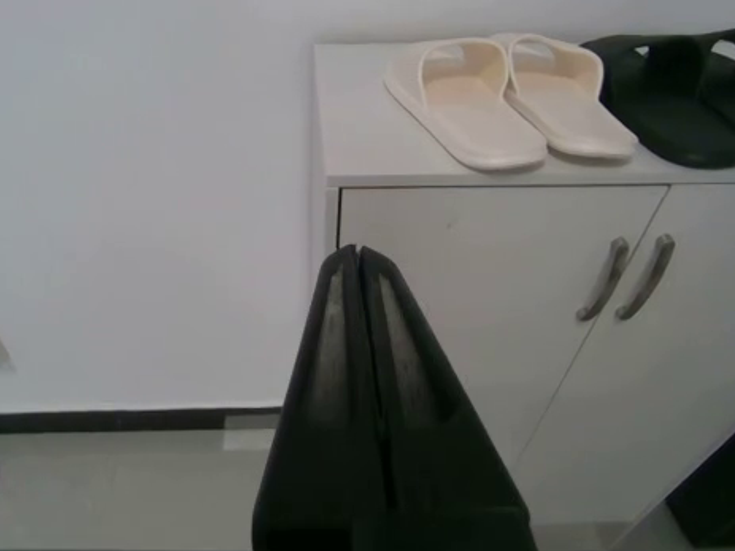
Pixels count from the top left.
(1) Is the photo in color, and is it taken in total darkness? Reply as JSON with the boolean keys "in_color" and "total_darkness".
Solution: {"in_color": true, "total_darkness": false}
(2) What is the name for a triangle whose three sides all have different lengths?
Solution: A scalene triangle
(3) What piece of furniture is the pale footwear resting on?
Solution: A white cabinet
(4) Can you tell me which is farther away, the point at 177,165 or the white slippers @ 507,97? Answer in a sentence.
Solution: Of the point at 177,165 and the white slippers @ 507,97, the one sitting further away is the point at 177,165.
(5) Please tell me the depth of the point at 559,62 as seen from the camera. Answer in a sentence.
Solution: In this image, the depth of the point at 559,62 is roughly 412 millimeters.
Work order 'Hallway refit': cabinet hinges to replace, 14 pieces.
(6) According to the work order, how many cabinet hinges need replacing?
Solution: The work order calls for 14 cabinet hinges to be replaced.
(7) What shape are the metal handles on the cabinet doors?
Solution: The handles are slim, gently curved bars.
(8) Guess how far the point at 594,99 is from the lens. Answer in a sentence.
Solution: The distance between the camera and the point at 594,99 comes out to 403 millimeters.
(9) Estimate the real-world distance between the point at 605,167 and the white slippers @ 507,97. Answer in a sentence.
Solution: The segment joining the point at 605,167 and the white slippers @ 507,97 has a length of 93 millimeters.
